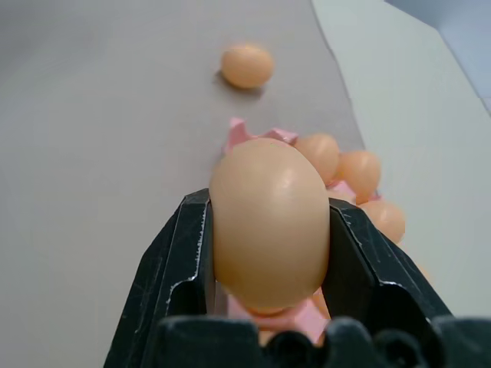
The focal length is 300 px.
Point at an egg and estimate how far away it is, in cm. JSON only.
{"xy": [268, 222], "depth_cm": 7.8}
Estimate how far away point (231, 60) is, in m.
0.264
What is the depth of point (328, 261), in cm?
8.3
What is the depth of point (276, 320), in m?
0.155
